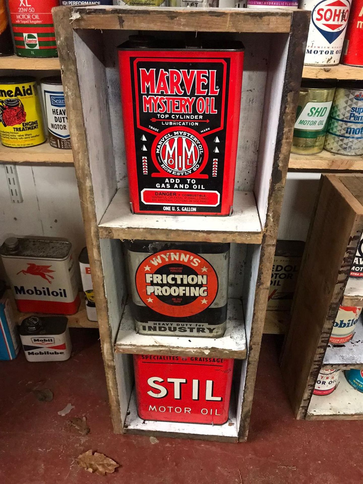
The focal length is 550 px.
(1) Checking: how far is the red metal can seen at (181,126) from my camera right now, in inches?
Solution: approx. 31.0 inches
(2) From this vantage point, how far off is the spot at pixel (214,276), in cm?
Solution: approx. 91.9 centimetres
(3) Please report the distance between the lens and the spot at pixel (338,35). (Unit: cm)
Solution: approx. 91.1 centimetres
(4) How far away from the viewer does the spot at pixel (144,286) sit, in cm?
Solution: approx. 93.9 centimetres
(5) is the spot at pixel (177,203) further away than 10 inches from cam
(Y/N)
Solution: Y
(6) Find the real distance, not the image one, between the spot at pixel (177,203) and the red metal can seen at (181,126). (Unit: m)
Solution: approx. 0.123 metres
